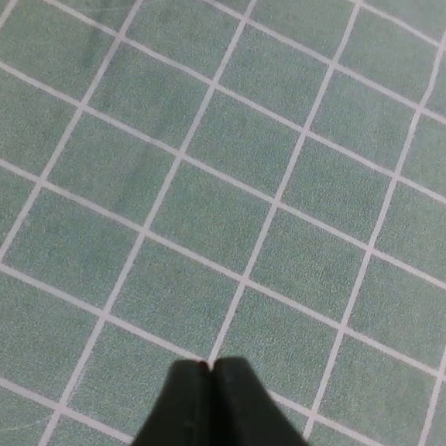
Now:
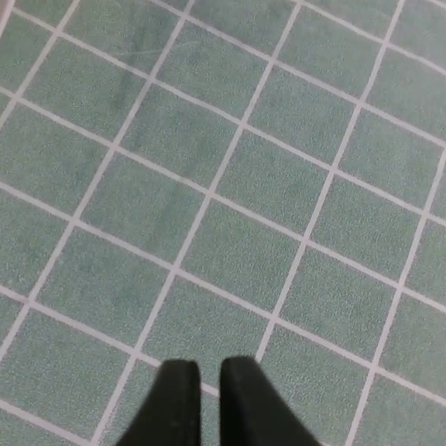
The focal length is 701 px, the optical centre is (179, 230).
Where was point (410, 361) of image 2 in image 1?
[379, 321]
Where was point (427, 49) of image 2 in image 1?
[400, 9]
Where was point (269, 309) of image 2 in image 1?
[240, 271]
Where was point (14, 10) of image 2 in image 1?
out of view
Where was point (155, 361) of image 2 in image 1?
[124, 324]
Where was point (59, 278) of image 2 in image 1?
[25, 239]
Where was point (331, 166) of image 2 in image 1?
[303, 128]
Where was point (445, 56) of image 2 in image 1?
[418, 16]
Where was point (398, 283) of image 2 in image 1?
[368, 244]
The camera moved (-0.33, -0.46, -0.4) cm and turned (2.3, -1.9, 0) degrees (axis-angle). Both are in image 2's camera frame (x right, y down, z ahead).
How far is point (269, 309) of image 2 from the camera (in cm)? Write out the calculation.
Same point in image 1: (240, 271)
Lens distortion: small
Corrected for the turn = (240, 271) rotated by (-2.3, 1.9, 0) degrees = (264, 300)
Shift in y = 300 − 309 = -9 px, too small to triangulate
Depth by eye ≈ 31.1 cm
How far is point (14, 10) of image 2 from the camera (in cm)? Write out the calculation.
Same point in image 1: out of view, so can't triangulate
Depth by eye ≈ 33.5 cm
